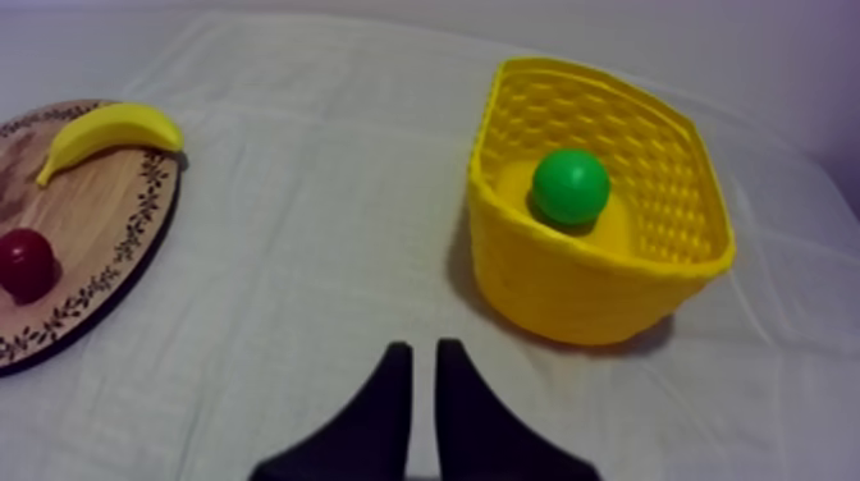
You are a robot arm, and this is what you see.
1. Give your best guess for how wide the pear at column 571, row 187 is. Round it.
6 centimeters
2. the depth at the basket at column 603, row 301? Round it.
27 centimeters
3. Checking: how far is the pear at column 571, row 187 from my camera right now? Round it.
37 centimeters
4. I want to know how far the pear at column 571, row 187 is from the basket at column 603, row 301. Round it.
12 centimeters
